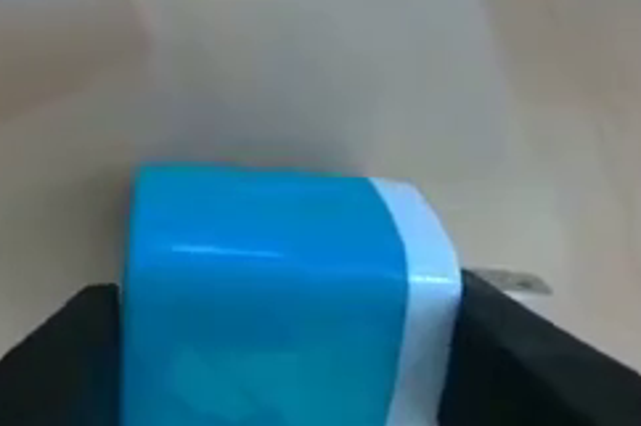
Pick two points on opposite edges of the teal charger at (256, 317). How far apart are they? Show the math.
Physical size ~ 3.7 cm
Endpoints: (124, 309), (451, 331)
Size in pixels = sqrt((451 - 124)**2 + (331 - 309)**2) = 328 px
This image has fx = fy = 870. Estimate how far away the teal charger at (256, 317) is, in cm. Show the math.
Distance from the camera = focal length * physical size / size in pixels = 870 * 3.7 / 328 = 9.8 cm
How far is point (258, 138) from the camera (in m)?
0.127
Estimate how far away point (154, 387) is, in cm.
10.0
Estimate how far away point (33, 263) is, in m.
0.131
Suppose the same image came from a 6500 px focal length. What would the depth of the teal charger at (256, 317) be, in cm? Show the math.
Distance from the camera = focal length * physical size / size in pixels = 6500 * 3.7 / 328 = 73.3 cm
